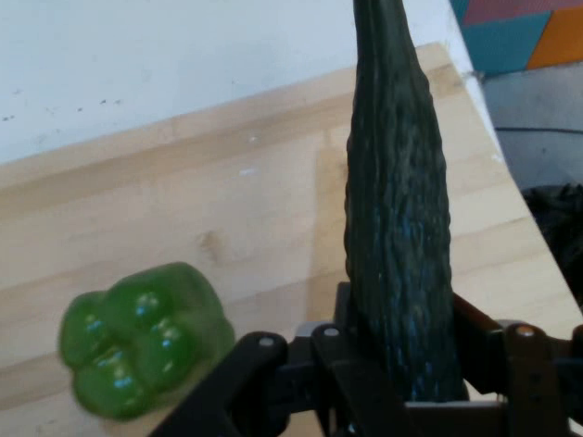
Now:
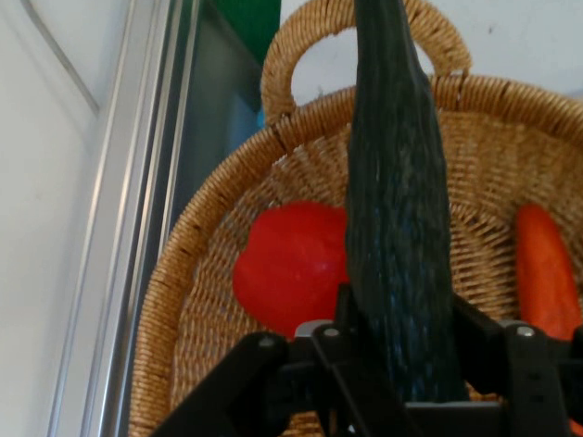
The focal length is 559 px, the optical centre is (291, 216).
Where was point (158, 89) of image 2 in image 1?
out of view
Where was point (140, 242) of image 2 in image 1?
out of view
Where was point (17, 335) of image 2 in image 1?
out of view
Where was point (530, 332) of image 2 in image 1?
on the gripper
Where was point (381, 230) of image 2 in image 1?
moved
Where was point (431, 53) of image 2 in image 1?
out of view
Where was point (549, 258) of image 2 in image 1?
out of view
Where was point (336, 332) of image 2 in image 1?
on the gripper
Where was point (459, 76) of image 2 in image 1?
out of view
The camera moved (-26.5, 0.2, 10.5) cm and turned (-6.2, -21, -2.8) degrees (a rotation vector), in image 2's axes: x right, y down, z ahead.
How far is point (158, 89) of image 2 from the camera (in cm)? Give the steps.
Match in image 1: out of view, so can't triangulate
Estimated depth: about 48.7 cm
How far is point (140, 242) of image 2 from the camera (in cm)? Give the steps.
Match in image 1: out of view, so can't triangulate
Estimated depth: about 42.1 cm
